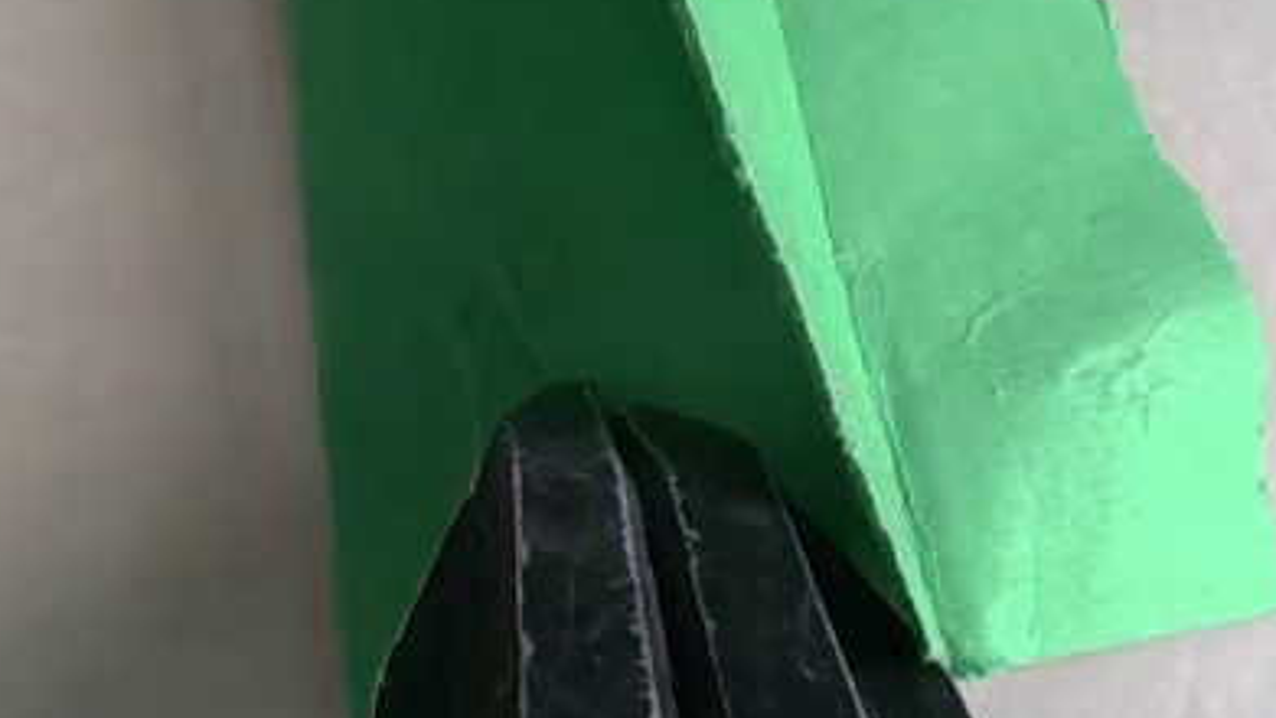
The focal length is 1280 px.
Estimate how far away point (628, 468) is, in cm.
8.7
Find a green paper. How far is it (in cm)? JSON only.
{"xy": [859, 141], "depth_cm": 11.9}
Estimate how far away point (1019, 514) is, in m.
0.103
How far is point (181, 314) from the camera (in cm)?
11.1
